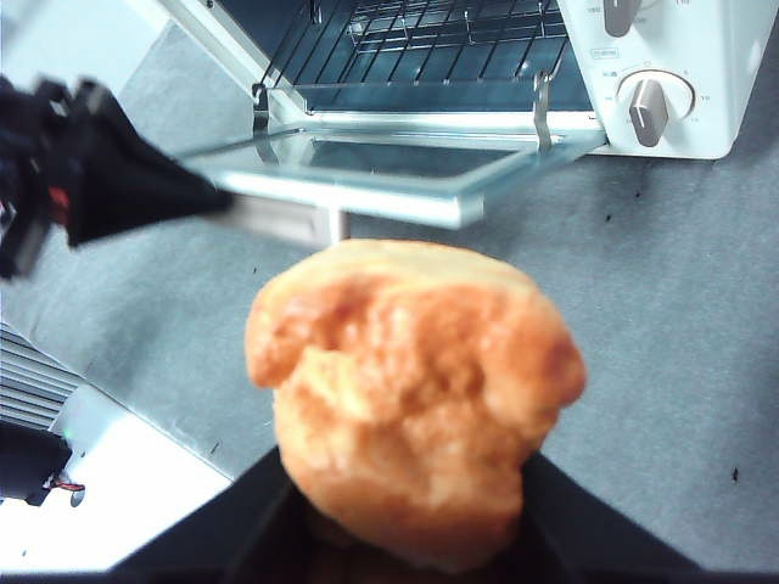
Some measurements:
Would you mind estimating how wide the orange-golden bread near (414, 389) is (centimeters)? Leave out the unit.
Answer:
4.7
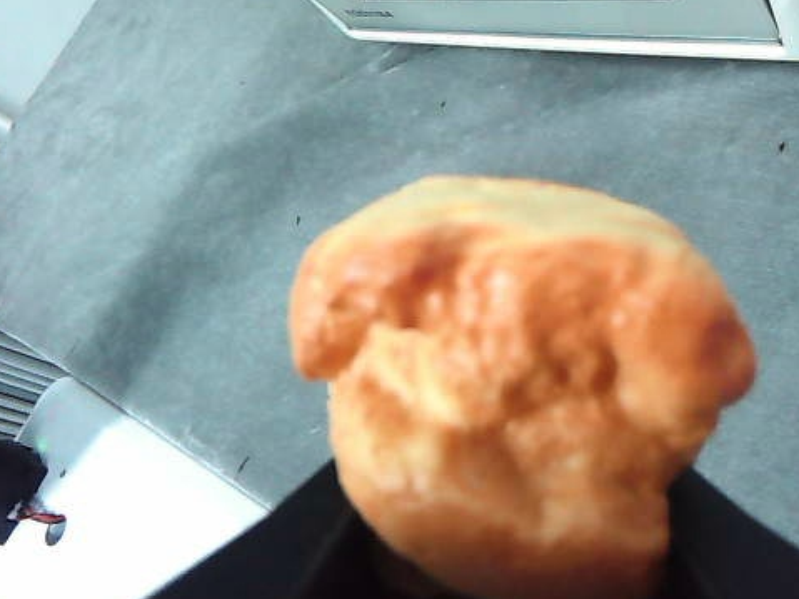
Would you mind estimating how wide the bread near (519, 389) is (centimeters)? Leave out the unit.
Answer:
4.7
